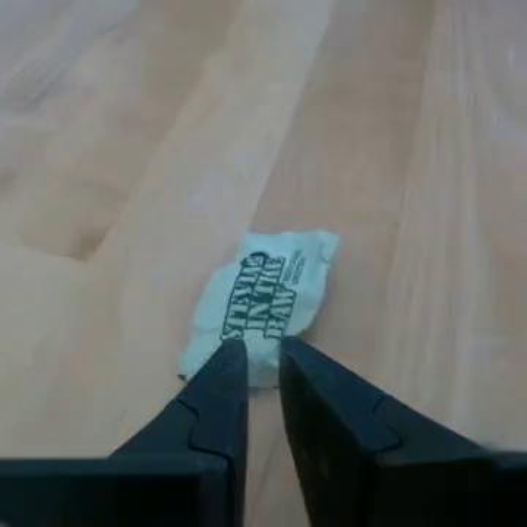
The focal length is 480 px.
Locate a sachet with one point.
(264, 302)
